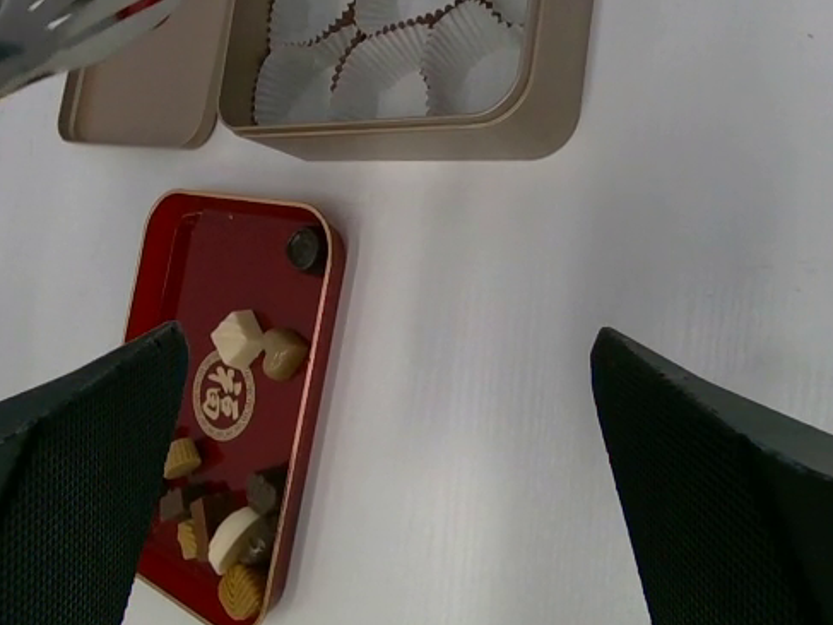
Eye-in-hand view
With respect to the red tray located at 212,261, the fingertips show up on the right side of the frame.
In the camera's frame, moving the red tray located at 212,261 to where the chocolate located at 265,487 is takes 5 cm right, 12 cm down and 7 cm back.
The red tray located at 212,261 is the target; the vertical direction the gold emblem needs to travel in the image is up.
